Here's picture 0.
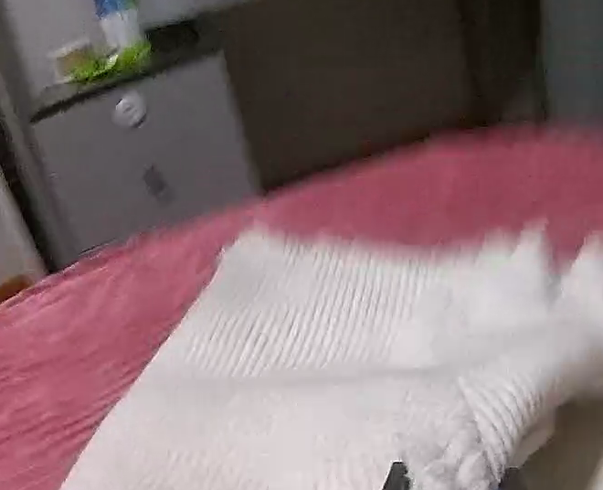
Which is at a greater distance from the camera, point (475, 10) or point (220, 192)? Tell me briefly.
Point (475, 10).
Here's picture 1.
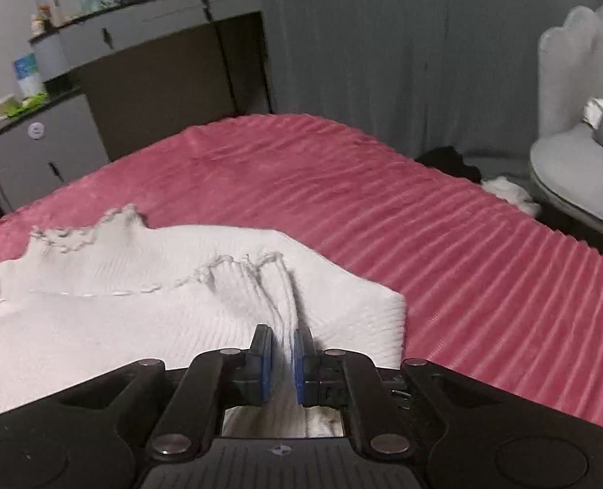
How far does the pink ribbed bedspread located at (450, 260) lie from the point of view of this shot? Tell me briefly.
It's 0.22 m away.
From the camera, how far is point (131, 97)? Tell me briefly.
Maybe 1.40 m.
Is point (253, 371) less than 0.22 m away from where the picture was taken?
Yes.
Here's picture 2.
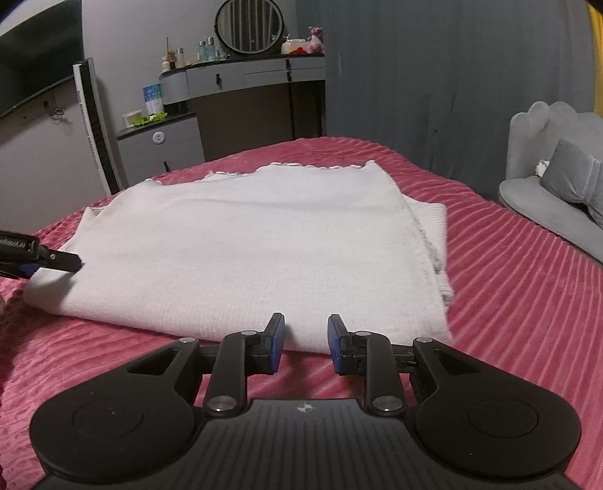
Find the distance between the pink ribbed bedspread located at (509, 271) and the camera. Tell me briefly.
That's 0.22 m.
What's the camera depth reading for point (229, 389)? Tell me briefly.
Roughly 0.06 m from the viewpoint.
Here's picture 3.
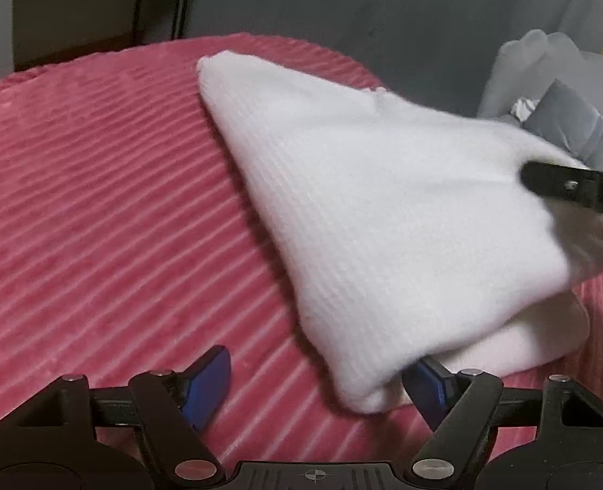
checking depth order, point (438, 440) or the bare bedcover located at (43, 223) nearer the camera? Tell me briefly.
point (438, 440)
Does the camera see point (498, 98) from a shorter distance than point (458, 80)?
Yes.
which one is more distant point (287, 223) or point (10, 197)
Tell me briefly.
Point (10, 197) is more distant.
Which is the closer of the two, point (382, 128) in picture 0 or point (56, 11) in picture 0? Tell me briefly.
point (56, 11) in picture 0
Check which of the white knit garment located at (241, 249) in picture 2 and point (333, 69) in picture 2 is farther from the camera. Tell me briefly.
Point (333, 69) in picture 2 is further.
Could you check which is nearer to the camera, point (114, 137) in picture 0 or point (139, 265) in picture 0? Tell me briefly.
I'd say point (139, 265) in picture 0.
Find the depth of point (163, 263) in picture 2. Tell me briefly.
0.22 m from the camera.
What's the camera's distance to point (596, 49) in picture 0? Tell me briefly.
Looks like 1.28 m.
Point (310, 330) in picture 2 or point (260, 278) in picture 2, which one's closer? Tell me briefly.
Point (310, 330) in picture 2, it seems.
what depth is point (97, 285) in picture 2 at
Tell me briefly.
That's 0.20 m.
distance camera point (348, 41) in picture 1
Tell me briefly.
The camera is 1.02 m from point (348, 41) in picture 1.
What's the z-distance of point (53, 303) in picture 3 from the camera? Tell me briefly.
Estimated at 0.16 m.
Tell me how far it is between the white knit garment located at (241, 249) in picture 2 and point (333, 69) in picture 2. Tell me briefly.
I'd say 1.42 m.
